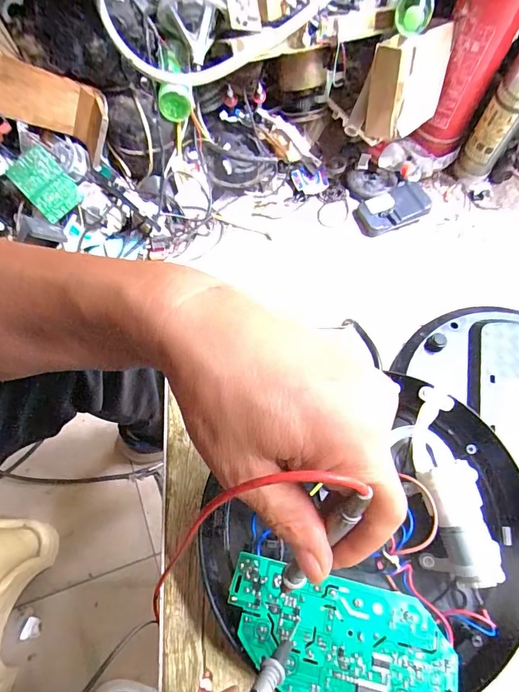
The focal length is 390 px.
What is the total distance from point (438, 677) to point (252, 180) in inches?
39.46

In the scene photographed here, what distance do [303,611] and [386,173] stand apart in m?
1.090

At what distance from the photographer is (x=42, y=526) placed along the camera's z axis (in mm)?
671

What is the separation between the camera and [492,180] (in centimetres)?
112.9

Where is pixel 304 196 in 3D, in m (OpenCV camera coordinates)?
(0.119, -0.370, 1.072)

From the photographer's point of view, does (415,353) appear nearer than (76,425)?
Yes

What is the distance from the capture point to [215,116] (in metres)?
1.020

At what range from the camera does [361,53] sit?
931 millimetres

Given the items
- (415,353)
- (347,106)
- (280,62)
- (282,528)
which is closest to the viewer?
(282,528)

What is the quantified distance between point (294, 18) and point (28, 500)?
1.062 metres

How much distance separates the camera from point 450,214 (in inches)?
42.47

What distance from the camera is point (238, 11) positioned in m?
0.848

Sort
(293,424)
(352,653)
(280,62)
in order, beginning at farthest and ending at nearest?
(280,62)
(352,653)
(293,424)

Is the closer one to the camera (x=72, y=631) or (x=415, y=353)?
(x=415, y=353)

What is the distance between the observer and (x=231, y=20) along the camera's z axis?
2.767 feet

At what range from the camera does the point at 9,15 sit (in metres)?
0.807

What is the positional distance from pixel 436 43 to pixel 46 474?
3.786ft

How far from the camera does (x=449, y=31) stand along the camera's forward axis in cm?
86.8

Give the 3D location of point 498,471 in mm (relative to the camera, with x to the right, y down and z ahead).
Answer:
(173, 94, 272)

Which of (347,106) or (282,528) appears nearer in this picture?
(282,528)

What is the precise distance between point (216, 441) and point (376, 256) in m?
1.021

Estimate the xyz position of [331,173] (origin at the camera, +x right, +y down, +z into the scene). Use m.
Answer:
(0.191, -0.436, 1.095)

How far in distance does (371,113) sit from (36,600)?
3.834 feet
